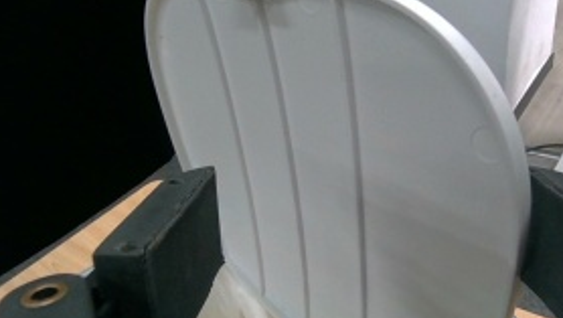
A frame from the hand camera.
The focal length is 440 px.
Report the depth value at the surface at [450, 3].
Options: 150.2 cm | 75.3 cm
150.2 cm
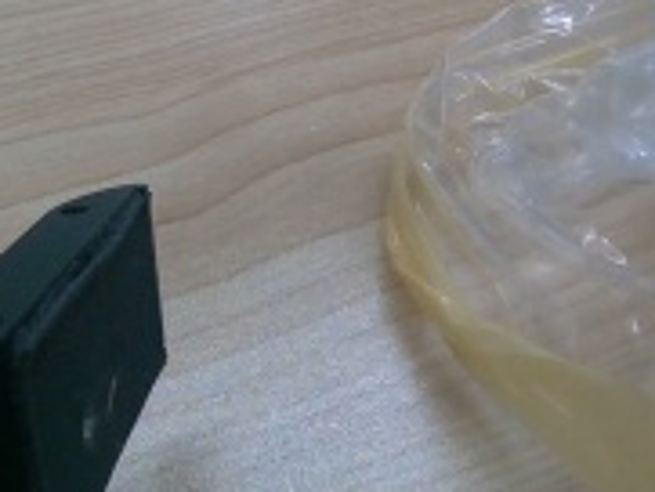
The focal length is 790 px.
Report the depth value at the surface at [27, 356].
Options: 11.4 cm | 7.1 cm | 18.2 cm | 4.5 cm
7.1 cm
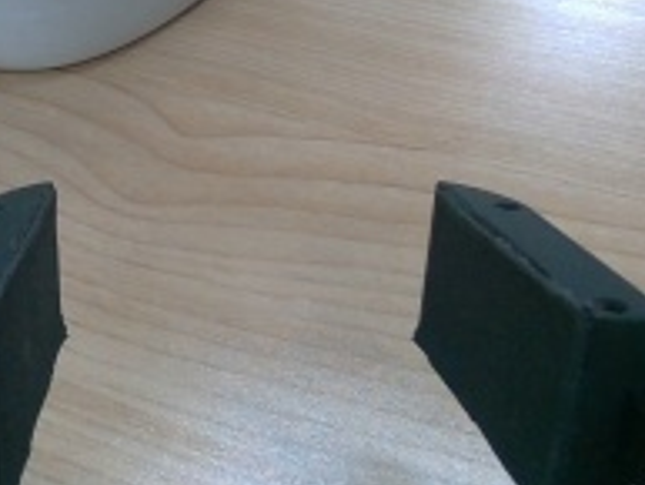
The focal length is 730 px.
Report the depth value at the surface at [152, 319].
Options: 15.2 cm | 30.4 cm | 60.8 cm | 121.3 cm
15.2 cm
